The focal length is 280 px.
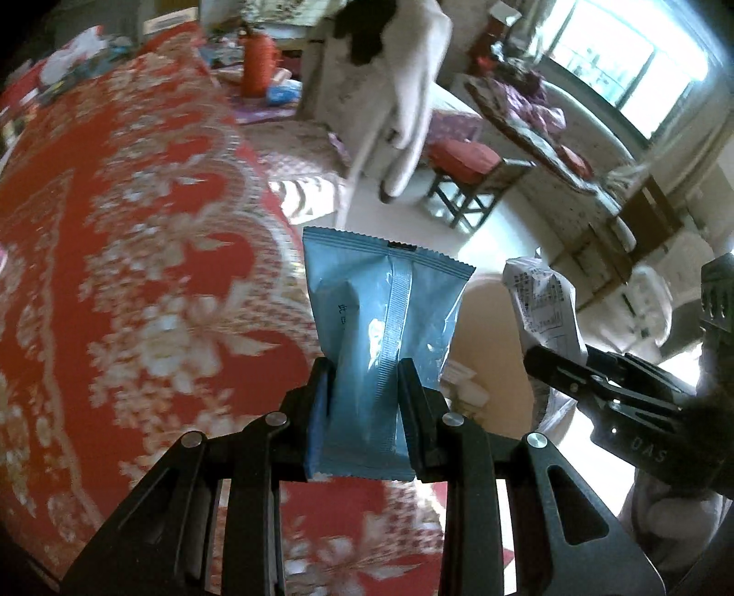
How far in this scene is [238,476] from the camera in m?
0.05

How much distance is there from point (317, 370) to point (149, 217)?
25.9 cm

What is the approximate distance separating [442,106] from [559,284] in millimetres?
1650

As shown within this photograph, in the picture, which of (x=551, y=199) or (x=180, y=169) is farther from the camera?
(x=551, y=199)

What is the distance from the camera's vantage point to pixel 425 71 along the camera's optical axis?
0.42 metres

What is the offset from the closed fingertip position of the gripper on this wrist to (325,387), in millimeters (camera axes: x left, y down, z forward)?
(14, -1, -26)

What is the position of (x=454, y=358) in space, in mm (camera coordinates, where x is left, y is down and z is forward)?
(-189, 121, 553)

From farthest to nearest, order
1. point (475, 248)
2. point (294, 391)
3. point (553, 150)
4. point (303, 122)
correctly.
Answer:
point (553, 150), point (475, 248), point (303, 122), point (294, 391)

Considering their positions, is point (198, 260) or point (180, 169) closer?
point (198, 260)

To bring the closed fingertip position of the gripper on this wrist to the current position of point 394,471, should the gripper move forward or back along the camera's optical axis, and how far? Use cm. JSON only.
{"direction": "back", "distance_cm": 2.0}

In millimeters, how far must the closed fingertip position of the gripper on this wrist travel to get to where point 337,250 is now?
59

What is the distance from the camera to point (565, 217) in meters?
1.62

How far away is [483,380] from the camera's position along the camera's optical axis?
0.52 m

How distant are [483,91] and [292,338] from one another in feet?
8.45

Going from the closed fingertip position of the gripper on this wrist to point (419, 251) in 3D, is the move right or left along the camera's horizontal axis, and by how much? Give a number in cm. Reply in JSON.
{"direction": "right", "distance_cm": 2.9}

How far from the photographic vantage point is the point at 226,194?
25.7cm

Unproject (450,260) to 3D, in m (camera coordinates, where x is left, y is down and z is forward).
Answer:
(-0.046, -0.021, 0.142)

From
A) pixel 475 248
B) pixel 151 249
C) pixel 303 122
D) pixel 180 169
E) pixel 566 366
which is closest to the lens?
pixel 566 366

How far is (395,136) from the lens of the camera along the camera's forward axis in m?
0.59

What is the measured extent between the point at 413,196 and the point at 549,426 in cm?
150.6

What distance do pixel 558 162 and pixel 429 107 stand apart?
177.2cm

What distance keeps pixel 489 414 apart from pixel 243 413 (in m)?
0.48

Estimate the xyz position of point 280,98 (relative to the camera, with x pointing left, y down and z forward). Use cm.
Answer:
(33.1, -81.5, 89.9)

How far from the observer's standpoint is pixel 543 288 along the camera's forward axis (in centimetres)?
14.6

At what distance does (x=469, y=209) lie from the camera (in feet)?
4.56

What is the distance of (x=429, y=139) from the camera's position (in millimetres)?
1418

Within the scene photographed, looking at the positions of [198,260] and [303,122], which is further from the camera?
[303,122]
